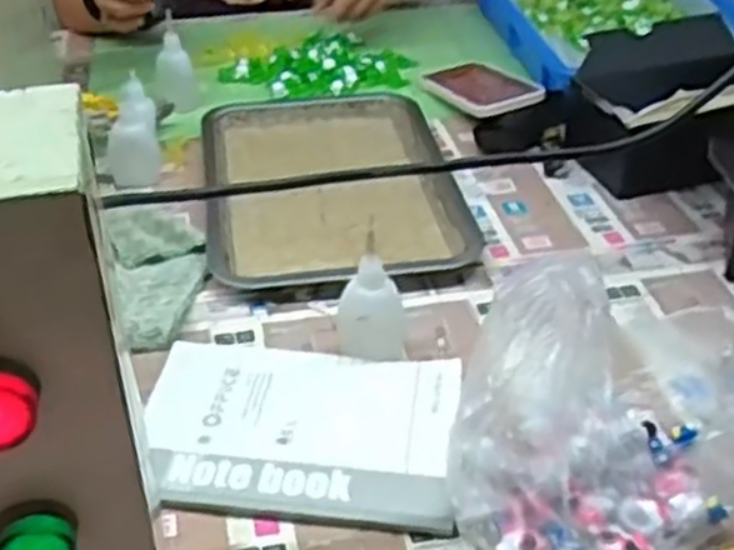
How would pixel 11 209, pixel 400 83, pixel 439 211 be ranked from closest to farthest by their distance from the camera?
pixel 11 209
pixel 439 211
pixel 400 83

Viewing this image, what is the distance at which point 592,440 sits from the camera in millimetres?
524

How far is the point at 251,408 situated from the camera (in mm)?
583

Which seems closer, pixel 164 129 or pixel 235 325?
pixel 235 325

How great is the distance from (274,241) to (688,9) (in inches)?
22.21

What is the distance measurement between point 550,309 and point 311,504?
172mm

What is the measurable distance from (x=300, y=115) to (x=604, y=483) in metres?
0.506

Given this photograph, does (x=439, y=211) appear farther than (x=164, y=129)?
No

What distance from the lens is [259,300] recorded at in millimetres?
683

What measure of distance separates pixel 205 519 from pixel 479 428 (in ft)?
0.529

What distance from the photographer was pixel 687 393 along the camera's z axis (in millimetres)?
602

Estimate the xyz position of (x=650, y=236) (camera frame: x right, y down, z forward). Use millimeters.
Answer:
(224, -30, 748)

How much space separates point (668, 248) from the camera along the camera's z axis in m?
0.734

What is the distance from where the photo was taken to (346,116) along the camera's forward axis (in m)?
0.897

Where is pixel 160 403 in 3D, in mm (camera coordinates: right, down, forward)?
(-130, 81, 583)

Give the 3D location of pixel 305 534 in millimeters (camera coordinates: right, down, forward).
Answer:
(-34, 143, 513)

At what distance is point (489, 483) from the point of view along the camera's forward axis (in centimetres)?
51.9

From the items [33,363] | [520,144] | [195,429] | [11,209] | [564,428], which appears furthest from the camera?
[520,144]

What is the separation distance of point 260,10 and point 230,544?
0.801 m

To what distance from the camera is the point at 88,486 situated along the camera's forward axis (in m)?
0.333

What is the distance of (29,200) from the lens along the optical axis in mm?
269

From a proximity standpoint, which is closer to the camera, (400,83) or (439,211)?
(439,211)

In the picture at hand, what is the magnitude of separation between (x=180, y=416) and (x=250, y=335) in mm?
93
